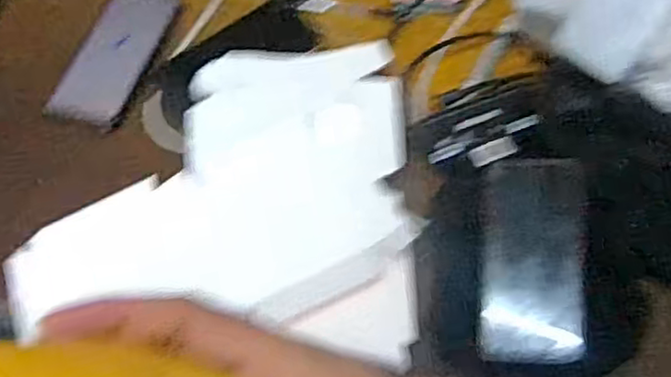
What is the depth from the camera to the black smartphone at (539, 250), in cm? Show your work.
Edges: (532, 159), (532, 365)
Actual size across the line of sight ≈ 16.8 cm
Apparent size = 365 - 159 = 206 px
Focal length ≈ 680 px
Depth = focal length × actual size / apparent size = 680 × 16.8 / 206 = 55.5 cm
